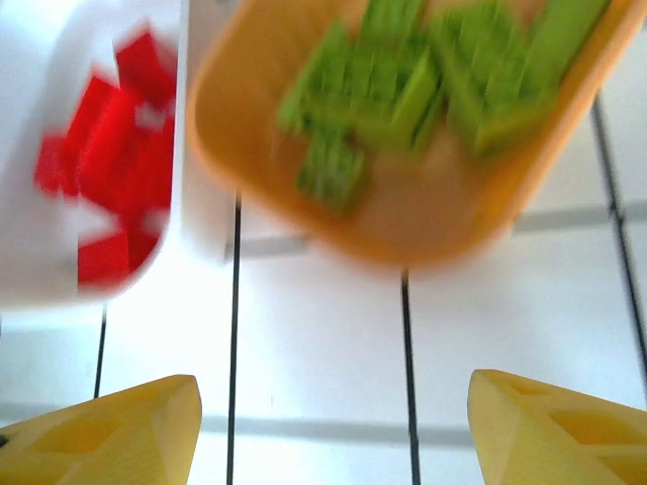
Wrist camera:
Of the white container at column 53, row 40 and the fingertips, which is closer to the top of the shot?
The white container at column 53, row 40.

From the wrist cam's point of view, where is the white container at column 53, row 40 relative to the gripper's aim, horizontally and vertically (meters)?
left by 0.205, up by 0.078

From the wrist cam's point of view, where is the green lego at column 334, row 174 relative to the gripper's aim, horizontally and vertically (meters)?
right by 0.003, up by 0.013

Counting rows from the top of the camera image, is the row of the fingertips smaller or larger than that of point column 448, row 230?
Larger.

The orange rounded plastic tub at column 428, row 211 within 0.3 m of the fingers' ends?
Yes.

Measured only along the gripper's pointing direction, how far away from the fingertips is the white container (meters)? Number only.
0.264

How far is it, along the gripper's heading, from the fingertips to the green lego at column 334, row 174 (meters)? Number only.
0.136

